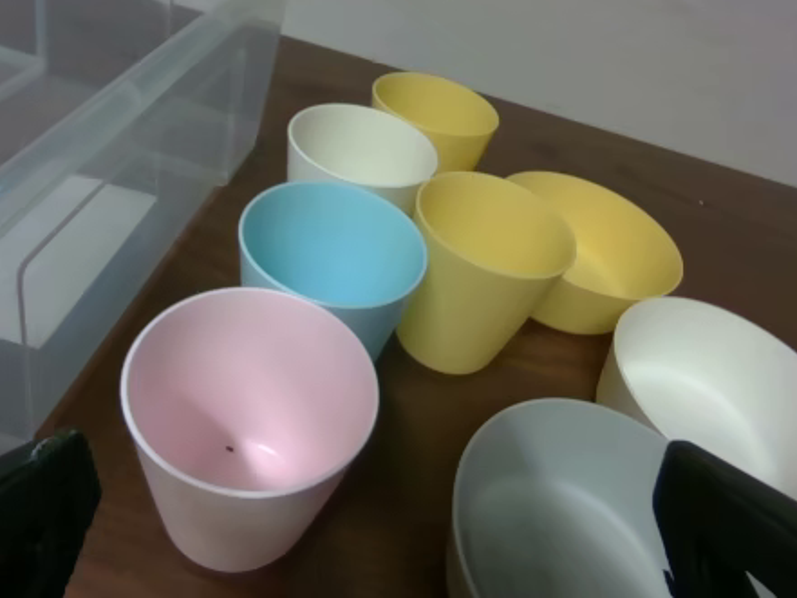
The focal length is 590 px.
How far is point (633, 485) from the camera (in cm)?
25.1
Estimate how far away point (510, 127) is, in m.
0.545
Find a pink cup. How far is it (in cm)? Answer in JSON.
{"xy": [255, 401], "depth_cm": 23.5}
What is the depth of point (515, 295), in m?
0.249
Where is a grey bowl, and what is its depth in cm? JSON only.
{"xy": [571, 492], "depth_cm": 26.1}
